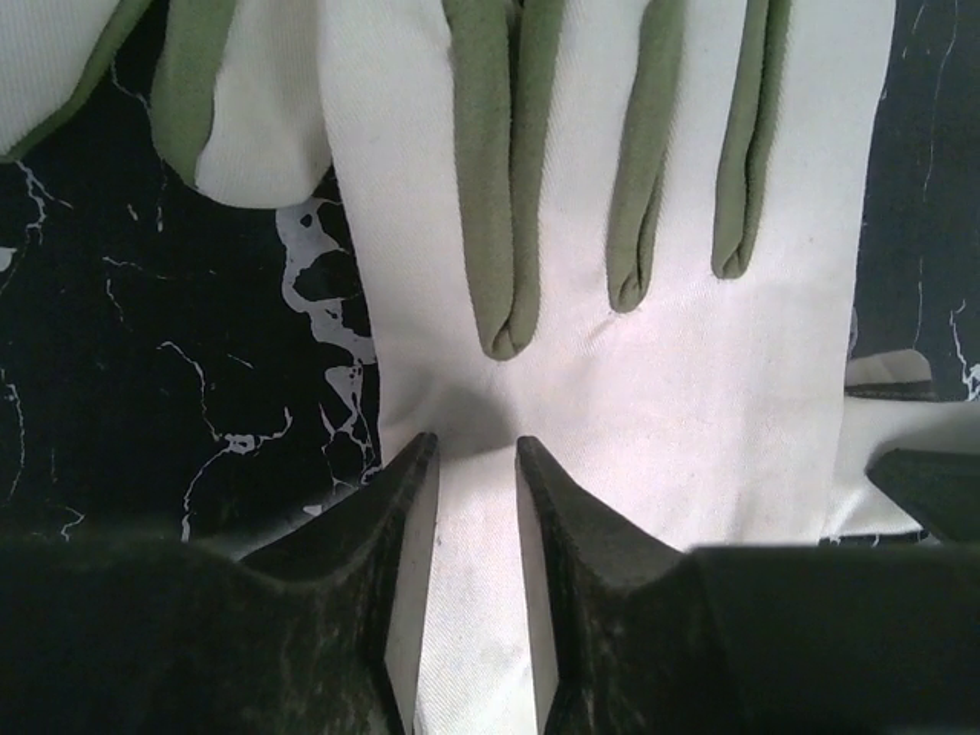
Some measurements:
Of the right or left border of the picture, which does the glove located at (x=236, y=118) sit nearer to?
left
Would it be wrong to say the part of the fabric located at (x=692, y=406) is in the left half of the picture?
yes
